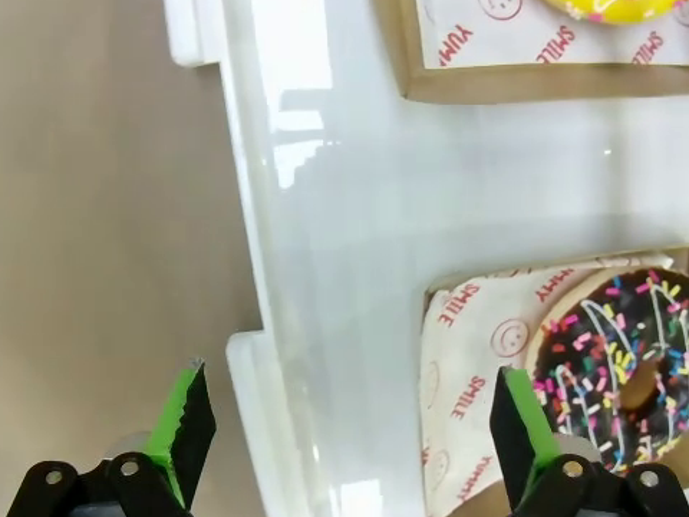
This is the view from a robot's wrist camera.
Q: Compute the norm of the vector from the point at (669, 128) to the beige table near (23, 115).
A: 17.2cm
B: 27.5cm
A: B
Q: Depth to the point at (643, 246), please.
A: 129.3cm
B: 69.2cm
C: 37.0cm
D: 19.8cm
A: D
Q: Now determine: the beige table near (23, 115) or the point at (83, 506), which is farther from the camera?
A: the point at (83, 506)
B: the beige table near (23, 115)
A: B
Q: What depth does the camera see the point at (3, 310) at?
A: 11.3cm
B: 21.2cm
A: B
Q: Say the depth of the point at (5, 430).
A: 23.2cm
B: 48.5cm
A: A
Q: How much distance separates the camera from the point at (669, 128)?
A: 18.5cm
B: 12.5cm
A: A
